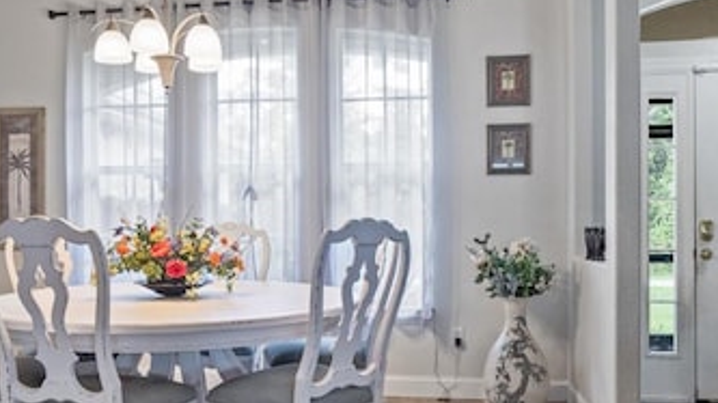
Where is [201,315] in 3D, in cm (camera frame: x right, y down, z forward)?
(-52, 38, 247)

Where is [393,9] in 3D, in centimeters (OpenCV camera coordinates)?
(20, -113, 447)

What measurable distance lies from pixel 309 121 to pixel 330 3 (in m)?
0.73

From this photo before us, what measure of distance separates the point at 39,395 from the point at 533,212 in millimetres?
2942

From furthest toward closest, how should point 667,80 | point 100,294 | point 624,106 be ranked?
1. point 667,80
2. point 624,106
3. point 100,294

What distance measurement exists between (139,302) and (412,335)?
2.04 m

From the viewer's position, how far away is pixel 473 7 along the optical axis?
448 cm

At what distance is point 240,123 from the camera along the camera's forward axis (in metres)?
4.57

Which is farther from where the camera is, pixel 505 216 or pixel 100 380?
pixel 505 216

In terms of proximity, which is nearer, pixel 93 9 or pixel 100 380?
pixel 100 380

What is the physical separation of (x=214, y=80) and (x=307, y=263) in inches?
49.4

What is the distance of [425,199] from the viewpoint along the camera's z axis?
14.4 feet

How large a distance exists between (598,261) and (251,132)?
2159mm

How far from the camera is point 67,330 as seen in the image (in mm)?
2276

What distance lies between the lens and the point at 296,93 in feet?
14.8

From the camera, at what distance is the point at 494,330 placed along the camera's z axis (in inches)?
173

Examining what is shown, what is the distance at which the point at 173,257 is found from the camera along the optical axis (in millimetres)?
2964

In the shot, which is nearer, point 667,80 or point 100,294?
point 100,294

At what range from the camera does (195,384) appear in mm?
2753

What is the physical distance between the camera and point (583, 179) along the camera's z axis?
4.11m

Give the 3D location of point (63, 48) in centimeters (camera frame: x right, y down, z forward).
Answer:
(-190, -98, 486)

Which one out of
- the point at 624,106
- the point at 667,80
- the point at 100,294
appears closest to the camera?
the point at 100,294

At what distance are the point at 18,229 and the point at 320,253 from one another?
2.88 ft
